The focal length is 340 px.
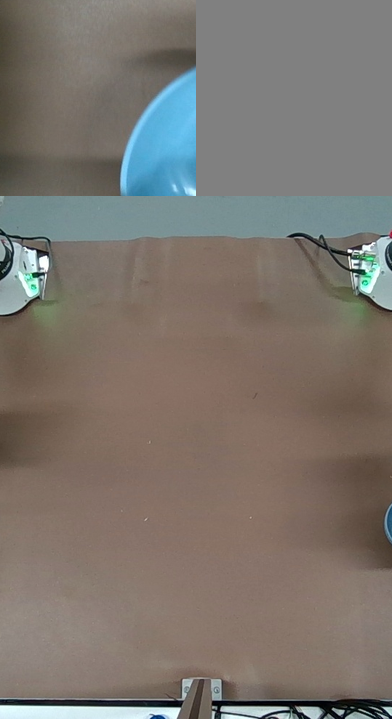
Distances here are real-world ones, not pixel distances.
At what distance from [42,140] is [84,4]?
0.089 meters

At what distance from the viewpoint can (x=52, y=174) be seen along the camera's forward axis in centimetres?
23.0

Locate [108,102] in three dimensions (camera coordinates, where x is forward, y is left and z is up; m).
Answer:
(0.213, -0.007, -0.003)

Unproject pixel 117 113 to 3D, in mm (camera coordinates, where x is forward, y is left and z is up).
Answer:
(214, -13, -10)

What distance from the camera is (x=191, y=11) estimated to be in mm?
194

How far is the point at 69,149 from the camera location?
22.4cm

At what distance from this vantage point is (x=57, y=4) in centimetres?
20.8

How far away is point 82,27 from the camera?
0.681 ft

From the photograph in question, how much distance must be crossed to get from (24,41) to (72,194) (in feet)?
0.340

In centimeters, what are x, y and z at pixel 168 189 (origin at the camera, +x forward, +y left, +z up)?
(19.4, -4.1, -5.4)

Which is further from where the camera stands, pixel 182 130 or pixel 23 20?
pixel 23 20

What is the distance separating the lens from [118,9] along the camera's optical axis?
20.2 cm

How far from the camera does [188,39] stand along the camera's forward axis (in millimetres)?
197

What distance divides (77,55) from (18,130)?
2.48 inches

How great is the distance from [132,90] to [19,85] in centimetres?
7.0

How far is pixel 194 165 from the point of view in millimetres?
196

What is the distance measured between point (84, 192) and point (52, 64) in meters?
0.087

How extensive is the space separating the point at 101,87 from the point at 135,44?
0.033m

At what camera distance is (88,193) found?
22.9 centimetres
